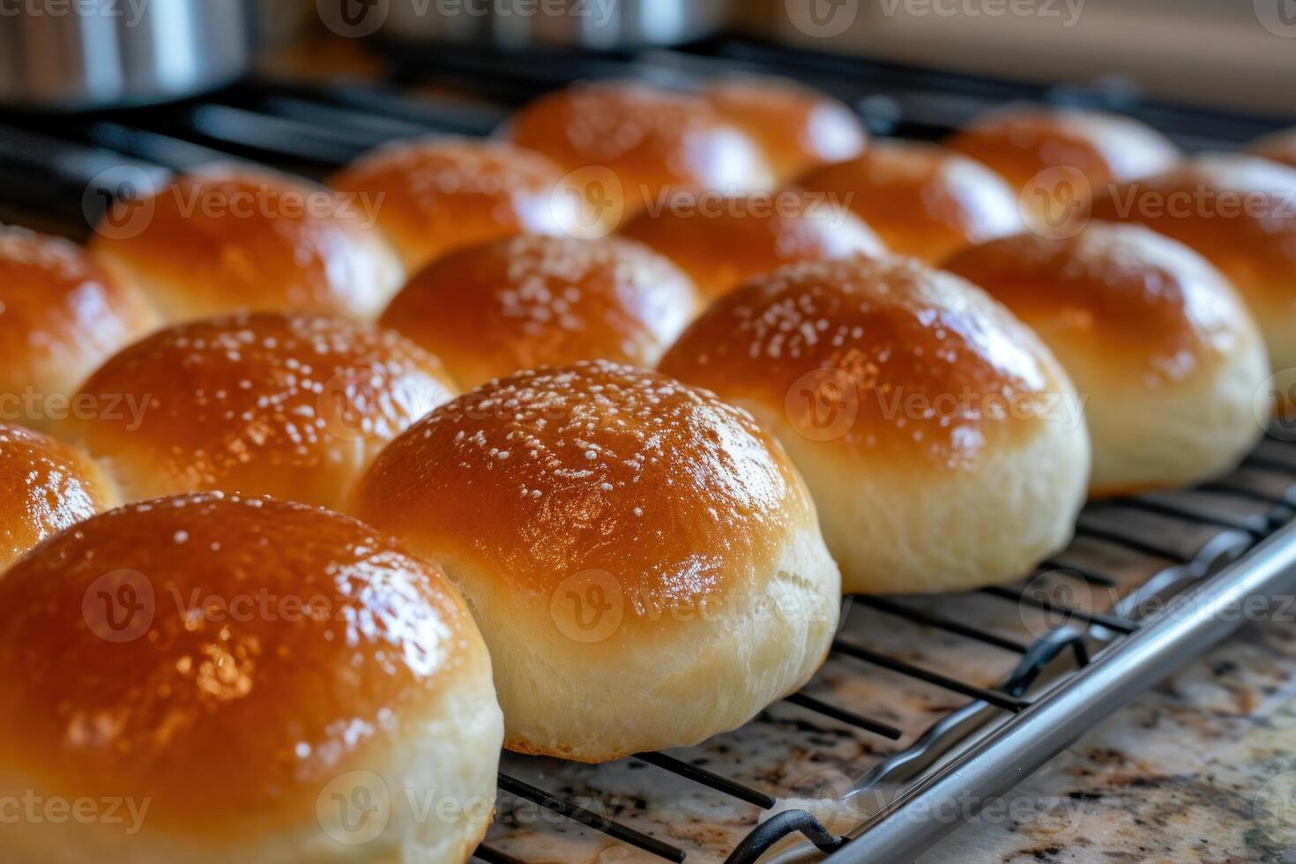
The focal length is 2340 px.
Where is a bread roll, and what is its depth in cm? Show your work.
Pixel: (615, 556)
Endpoints: (410, 432), (810, 673)
Span in the image = sqrt((810 - 410)^2 + (673 - 432)^2) = 467 px
Actual span: about 8.2 cm
Depth = focal length * actual span / span in the image = 2340 * 8.2 / 467 = 41.1 cm
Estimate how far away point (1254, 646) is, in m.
0.473
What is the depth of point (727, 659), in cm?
40.7
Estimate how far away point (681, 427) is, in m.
0.425
